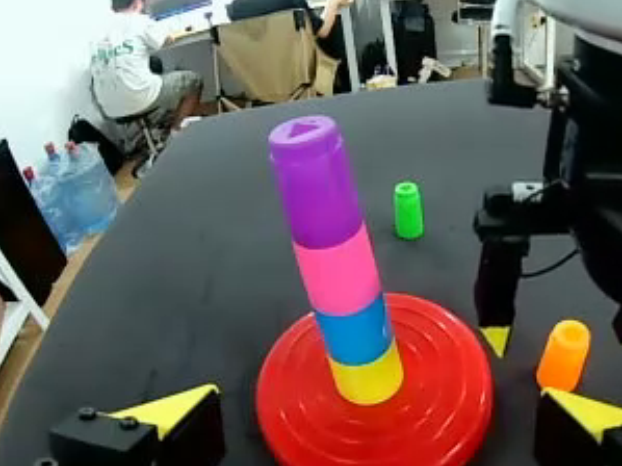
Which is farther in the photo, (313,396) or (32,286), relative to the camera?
(32,286)

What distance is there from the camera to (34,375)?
0.390 meters

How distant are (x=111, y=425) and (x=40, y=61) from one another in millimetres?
2793

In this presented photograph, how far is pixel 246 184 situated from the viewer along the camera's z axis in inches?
24.01

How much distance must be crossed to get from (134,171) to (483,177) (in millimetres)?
2467

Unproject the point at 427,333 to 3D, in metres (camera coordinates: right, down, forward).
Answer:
(0.085, 0.075, 0.310)

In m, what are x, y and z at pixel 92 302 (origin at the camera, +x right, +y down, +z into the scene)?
(-0.261, 0.080, 0.470)

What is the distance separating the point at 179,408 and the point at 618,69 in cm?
17.4

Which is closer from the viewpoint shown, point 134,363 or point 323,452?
point 323,452

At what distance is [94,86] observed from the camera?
7.182ft

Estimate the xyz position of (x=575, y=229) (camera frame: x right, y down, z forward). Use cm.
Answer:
(10.4, -0.1, 15.1)

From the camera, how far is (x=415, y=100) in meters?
0.731

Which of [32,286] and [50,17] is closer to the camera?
[32,286]

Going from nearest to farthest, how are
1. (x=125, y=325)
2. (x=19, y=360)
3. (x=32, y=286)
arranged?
(x=125, y=325) → (x=19, y=360) → (x=32, y=286)

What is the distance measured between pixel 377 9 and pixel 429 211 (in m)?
2.560

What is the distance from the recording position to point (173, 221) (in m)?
0.574

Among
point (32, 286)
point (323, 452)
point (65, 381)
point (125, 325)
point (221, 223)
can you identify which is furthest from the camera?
point (32, 286)

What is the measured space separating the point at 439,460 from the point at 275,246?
299 millimetres

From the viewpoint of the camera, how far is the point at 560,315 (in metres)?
0.318

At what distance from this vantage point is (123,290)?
0.475 m

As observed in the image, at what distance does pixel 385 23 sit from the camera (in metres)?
2.458

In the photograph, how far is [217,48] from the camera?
6.691 ft

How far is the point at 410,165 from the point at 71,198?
6.230 feet
